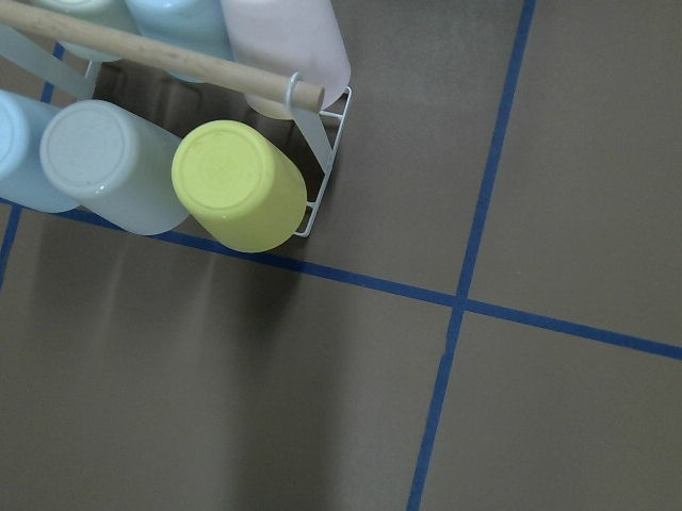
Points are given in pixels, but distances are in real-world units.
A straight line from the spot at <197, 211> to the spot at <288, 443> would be 23.6 cm long.
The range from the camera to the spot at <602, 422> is 39.7 cm.
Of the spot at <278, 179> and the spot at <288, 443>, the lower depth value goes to the spot at <278, 179>.
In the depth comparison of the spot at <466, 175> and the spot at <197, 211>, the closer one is the spot at <197, 211>.
